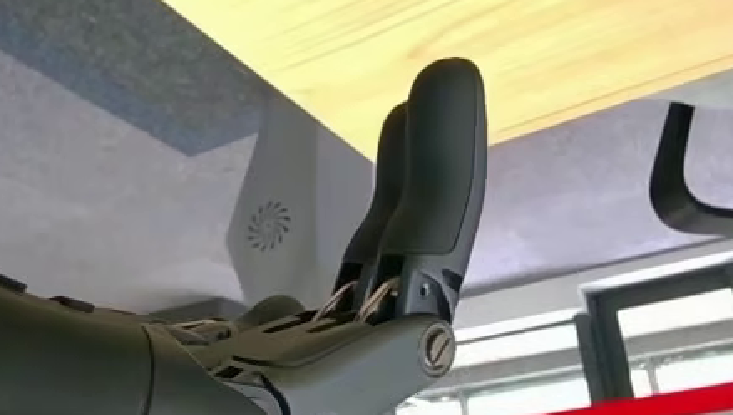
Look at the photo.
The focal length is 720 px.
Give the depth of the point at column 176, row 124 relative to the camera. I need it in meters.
1.97 m

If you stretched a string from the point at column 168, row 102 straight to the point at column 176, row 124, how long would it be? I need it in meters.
0.10 m

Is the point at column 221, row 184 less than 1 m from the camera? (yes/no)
no

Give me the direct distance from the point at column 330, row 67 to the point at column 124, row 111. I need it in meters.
1.57 m

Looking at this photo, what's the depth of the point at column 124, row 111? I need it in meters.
1.90 m

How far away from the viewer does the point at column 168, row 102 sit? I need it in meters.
1.88 m

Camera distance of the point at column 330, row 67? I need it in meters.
0.46 m

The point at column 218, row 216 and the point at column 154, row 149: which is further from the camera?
the point at column 218, row 216

